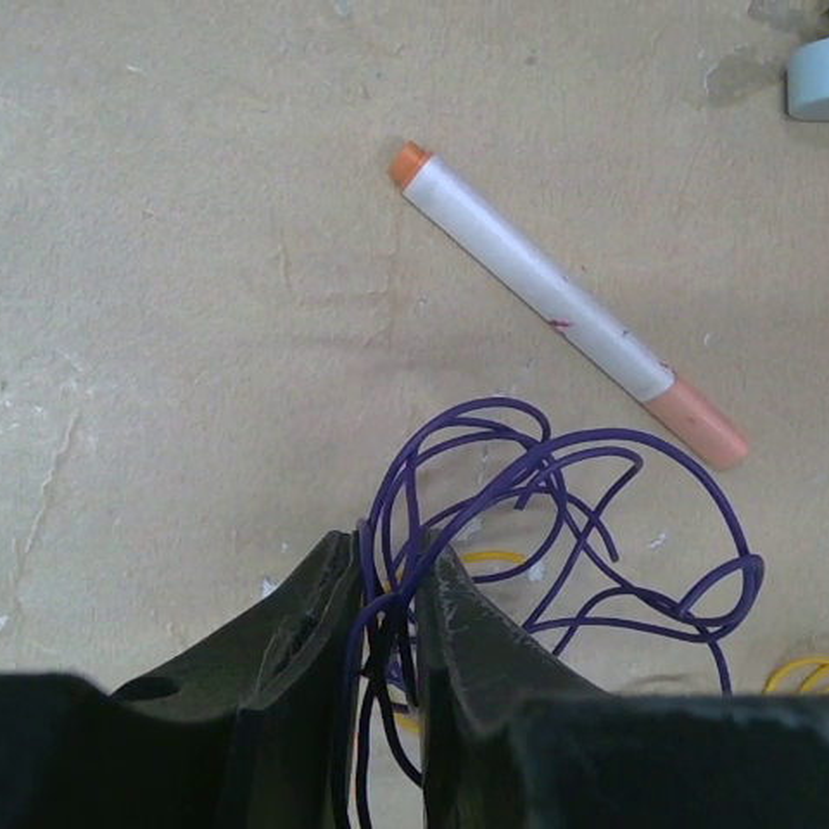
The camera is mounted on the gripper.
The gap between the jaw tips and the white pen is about 8 centimetres.
